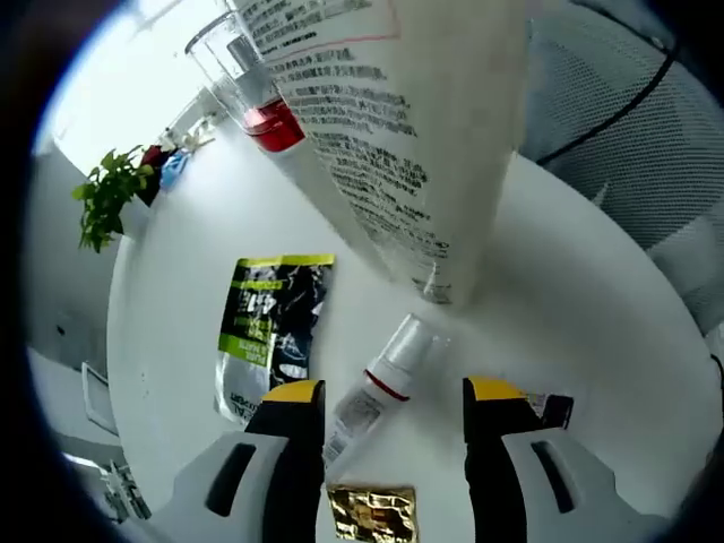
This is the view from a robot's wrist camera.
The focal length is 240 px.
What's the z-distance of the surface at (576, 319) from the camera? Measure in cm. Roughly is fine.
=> 12cm.
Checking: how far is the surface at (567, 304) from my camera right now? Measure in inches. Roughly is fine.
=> 5in.
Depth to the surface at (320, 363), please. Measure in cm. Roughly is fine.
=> 16cm.
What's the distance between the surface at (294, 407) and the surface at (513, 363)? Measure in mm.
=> 121mm.
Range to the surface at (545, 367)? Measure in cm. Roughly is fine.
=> 12cm.
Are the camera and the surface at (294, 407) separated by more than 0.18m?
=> No.
